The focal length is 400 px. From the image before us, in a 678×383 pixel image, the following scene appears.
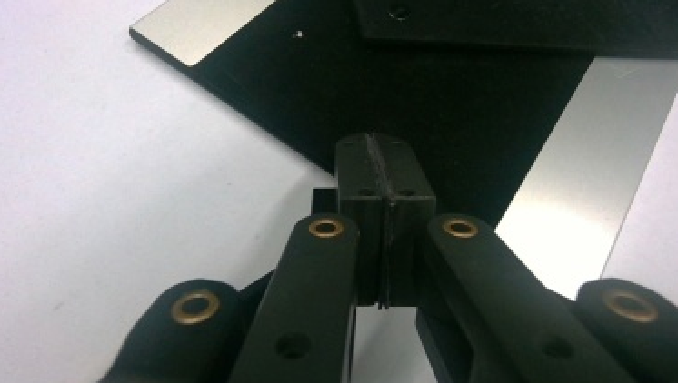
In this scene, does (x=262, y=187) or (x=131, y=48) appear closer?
(x=262, y=187)

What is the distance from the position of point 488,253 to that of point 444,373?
22 mm

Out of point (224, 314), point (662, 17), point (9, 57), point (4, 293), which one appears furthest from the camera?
point (662, 17)

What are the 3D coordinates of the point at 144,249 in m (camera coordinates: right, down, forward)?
(-0.050, 0.015, 0.103)

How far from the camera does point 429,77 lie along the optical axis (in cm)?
12.6

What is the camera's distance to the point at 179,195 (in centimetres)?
11.0

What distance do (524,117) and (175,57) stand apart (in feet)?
0.384

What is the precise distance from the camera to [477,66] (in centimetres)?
12.9

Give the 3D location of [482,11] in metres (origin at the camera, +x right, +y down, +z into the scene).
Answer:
(0.052, -0.066, 0.141)

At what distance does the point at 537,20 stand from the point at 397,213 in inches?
4.42

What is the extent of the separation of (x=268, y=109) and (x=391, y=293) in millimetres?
71

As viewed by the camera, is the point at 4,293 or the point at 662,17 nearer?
the point at 4,293

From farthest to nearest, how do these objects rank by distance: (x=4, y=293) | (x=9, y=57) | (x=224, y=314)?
(x=9, y=57) > (x=4, y=293) > (x=224, y=314)

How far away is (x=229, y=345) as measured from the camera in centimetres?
5.4

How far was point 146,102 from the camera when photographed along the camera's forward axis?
0.123 meters

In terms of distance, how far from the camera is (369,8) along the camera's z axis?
137 millimetres

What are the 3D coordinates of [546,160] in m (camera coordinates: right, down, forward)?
(0.065, -0.010, 0.122)

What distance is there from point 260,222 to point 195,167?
2.6 centimetres

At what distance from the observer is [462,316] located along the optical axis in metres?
0.058

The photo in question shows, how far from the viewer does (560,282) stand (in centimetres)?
10.5

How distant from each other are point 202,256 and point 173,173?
0.088ft

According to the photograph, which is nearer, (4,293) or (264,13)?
(4,293)

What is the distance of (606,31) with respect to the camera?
14.6 centimetres
